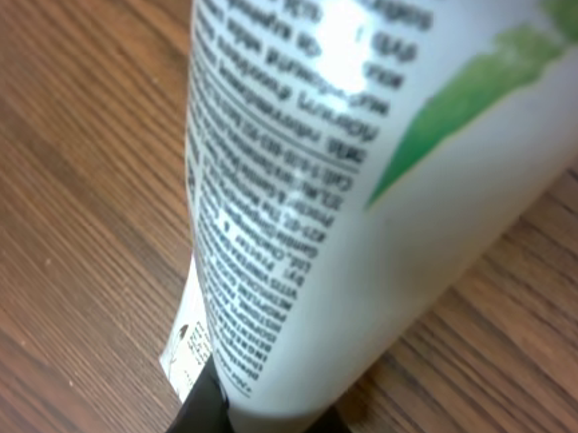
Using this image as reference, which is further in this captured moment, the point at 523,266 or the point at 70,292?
the point at 70,292

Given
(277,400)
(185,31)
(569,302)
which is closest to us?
(277,400)

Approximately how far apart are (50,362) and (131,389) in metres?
0.048

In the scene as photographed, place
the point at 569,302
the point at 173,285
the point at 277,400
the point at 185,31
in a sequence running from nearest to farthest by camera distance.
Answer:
the point at 277,400, the point at 569,302, the point at 185,31, the point at 173,285

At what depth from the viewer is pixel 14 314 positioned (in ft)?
0.665

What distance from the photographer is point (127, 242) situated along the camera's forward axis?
17.2 cm

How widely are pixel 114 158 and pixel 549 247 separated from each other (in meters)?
0.150

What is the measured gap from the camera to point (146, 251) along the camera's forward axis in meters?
0.170

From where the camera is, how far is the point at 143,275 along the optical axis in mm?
172

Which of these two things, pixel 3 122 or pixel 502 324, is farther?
pixel 3 122

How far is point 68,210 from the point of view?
0.587ft

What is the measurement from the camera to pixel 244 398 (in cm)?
6.6

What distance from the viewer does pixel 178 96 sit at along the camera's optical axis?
15.2 centimetres

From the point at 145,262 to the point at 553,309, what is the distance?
5.49 inches

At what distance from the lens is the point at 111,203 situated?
171 mm

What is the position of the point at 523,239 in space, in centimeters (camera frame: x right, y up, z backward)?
(6.6, -0.7, -12.7)

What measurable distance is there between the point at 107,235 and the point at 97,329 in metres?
0.045

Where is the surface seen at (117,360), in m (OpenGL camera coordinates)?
(-0.075, -0.063, -0.186)

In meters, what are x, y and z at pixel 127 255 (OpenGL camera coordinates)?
(-0.066, -0.016, -0.173)

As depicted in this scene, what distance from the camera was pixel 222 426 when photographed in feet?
0.198

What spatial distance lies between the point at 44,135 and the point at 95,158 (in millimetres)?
29

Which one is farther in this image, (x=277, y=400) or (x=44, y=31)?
(x=44, y=31)
